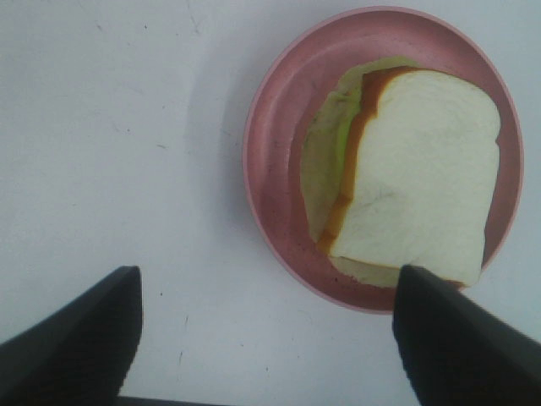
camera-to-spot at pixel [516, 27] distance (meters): 0.352
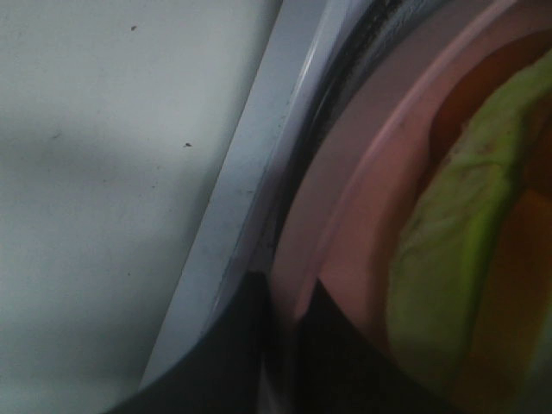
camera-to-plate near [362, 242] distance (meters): 0.119
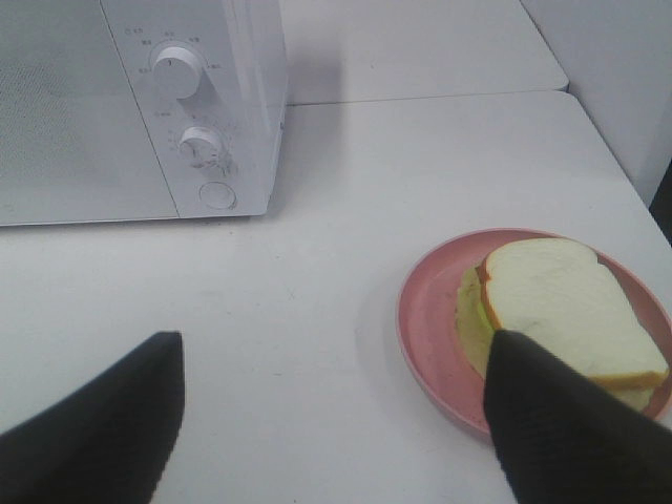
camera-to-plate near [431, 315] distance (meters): 0.451
